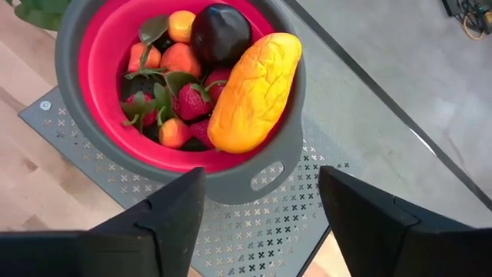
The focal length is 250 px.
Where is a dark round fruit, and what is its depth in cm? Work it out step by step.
Location: (221, 27)
Endpoints: (191, 35), (251, 35)
Apparent size = 251 - 191 = 60 px
Physical size: about 5.5 cm
Distance from the camera = focal length * physical size / apparent size = 250 * 5.5 / 60 = 22.9 cm
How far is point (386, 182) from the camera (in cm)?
156.3
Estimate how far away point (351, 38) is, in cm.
172.9
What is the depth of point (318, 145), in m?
0.31
